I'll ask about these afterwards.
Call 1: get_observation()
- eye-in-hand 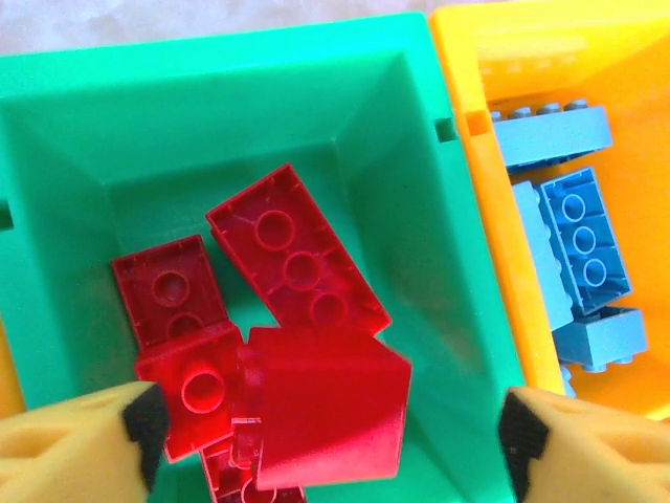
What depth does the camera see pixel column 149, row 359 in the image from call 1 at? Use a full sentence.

Relative to the camera, pixel column 149, row 359 in the image from call 1 sits at a depth of 11.9 cm.

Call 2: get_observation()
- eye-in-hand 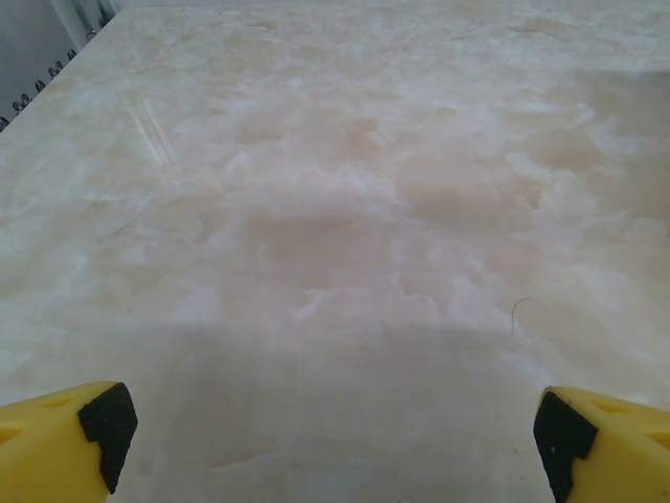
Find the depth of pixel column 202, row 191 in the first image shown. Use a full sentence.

In camera coordinates, pixel column 202, row 191 in the first image shown has a depth of 17.3 cm.

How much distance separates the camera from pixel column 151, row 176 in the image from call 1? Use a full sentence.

The distance between the camera and pixel column 151, row 176 in the image from call 1 comes out to 16.8 cm.

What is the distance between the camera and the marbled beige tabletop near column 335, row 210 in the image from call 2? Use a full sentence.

Along the camera's viewing axis, the marbled beige tabletop near column 335, row 210 in the image from call 2 is 20.6 cm out.

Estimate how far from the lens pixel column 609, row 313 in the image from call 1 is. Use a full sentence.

The camera is separated from pixel column 609, row 313 in the image from call 1 by 18.6 cm.

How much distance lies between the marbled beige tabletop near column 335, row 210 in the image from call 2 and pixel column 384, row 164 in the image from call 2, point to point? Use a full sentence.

The estimated distance from pixel column 384, row 164 in the image from call 2 to the marbled beige tabletop near column 335, row 210 in the image from call 2 is 4.1 cm.

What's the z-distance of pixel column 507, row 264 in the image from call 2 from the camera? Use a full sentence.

Pixel column 507, row 264 in the image from call 2 appears at a camera distance of 17.8 cm.

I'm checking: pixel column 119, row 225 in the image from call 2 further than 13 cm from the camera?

Yep

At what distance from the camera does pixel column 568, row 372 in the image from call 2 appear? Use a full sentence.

Looking through the camera, pixel column 568, row 372 in the image from call 2 is about 14.7 cm away.

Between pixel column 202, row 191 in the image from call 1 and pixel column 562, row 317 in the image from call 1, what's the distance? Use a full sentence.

A straight line from pixel column 202, row 191 in the image from call 1 to pixel column 562, row 317 in the image from call 1 would be 16.1 cm long.

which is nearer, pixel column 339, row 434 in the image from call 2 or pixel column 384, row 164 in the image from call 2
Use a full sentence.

Looking at pixel column 339, row 434 in the image from call 2 and pixel column 384, row 164 in the image from call 2, the camera sits closer to pixel column 339, row 434 in the image from call 2.

